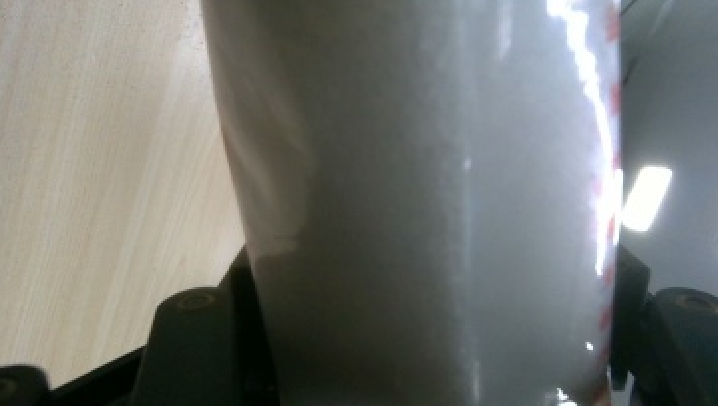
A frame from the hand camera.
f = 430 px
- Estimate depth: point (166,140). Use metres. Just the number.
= 0.261
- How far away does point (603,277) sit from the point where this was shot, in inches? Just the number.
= 2.6
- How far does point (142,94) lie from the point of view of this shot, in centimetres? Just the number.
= 22.6
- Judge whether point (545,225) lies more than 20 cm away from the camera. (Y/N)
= N
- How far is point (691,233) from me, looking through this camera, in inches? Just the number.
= 77.4
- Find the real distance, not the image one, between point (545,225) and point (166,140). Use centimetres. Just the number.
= 24.7
